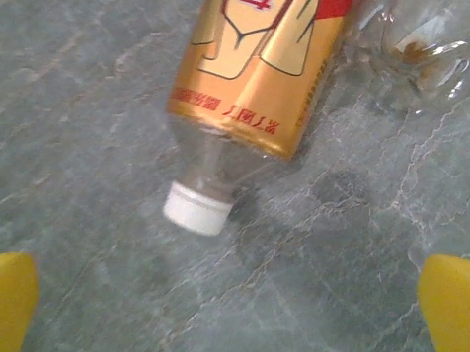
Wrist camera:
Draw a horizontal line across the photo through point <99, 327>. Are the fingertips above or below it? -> above
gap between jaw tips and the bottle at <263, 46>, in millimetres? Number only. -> 93
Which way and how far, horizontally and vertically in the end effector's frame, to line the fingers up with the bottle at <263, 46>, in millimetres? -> 14 right and 34 up
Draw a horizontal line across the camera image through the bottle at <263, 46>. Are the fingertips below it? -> yes
